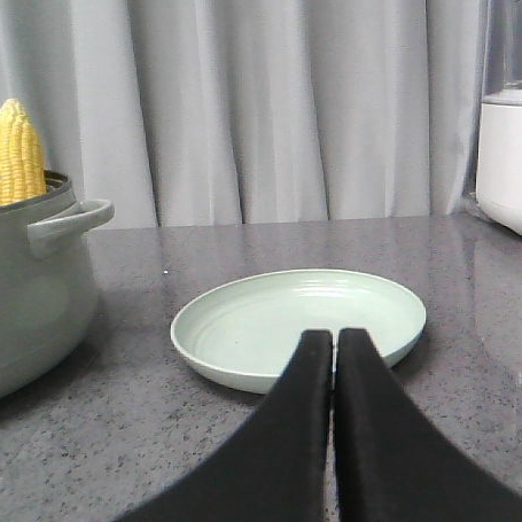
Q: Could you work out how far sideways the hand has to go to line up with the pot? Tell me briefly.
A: 19.6 centimeters left.
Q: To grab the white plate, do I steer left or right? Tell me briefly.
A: Left, no doubt.
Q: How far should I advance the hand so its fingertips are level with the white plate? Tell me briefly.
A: Estimated 29.6 centimeters.
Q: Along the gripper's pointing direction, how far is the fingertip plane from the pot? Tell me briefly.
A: Roughly 23.8 centimeters.
